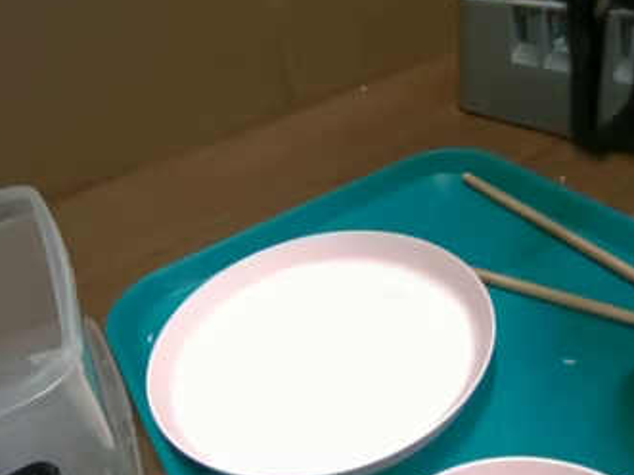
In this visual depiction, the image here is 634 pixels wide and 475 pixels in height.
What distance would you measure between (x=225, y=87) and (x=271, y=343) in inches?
13.80

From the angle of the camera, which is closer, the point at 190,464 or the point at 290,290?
the point at 190,464

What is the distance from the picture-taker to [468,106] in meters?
0.587

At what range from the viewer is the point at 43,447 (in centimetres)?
22.7

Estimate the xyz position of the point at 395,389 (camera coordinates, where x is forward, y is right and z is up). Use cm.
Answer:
(30.9, 4.0, -7.7)

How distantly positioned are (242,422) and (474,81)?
0.392m

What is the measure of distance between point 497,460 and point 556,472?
0.81 inches

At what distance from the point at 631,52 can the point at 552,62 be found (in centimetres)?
6.5

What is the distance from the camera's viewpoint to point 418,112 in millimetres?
610

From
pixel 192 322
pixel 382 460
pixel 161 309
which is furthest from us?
pixel 161 309

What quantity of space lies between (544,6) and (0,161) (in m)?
0.474

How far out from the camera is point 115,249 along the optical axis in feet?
1.632

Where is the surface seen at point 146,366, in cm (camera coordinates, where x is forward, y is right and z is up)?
(36.7, -9.9, -7.6)

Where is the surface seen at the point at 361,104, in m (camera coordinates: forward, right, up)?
(0.656, 0.047, 0.137)

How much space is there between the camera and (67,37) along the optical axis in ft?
1.817

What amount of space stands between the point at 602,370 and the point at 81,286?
35.6cm

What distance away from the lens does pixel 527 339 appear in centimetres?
32.4

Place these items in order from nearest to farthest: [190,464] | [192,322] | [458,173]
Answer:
1. [190,464]
2. [192,322]
3. [458,173]

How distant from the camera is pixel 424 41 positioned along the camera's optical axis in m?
0.715

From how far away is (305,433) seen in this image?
0.299 meters

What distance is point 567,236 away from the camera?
38.4 centimetres

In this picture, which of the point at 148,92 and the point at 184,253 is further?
the point at 148,92

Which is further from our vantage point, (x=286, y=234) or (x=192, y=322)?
(x=286, y=234)
